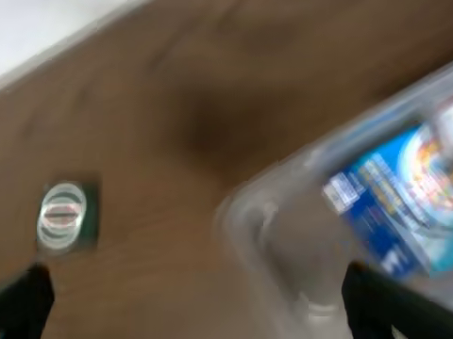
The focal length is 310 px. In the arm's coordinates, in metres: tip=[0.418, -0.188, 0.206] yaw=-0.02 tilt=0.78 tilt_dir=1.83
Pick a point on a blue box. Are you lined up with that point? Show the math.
Blue box: at (396, 212)
Going straight down, the gripper lands at: (246, 267)
Gap right in the image ≈ 0.124 m
Gap up in the image ≈ 0.044 m
Image right, in the arm's axes = (cos(yaw), sin(yaw)) = (cos(-0.02), sin(-0.02)) = (1.000, -0.020)
Image up, in the arm's axes = (-sin(yaw), cos(yaw)) = (0.020, 1.000)
Move = gap right × image right + gap up × image up = 0.124 × (1.000, -0.020) + 0.044 × (0.020, 1.000) = (0.125, 0.042) m
Goal = tip + move = (0.418, -0.188) + (0.125, 0.042) = (0.543, -0.146) m
Distance to move = √(0.125² + 0.042²) = 0.132 m
Lined up (within 0.02 m)? 0.132 ≥ 0.02, so no
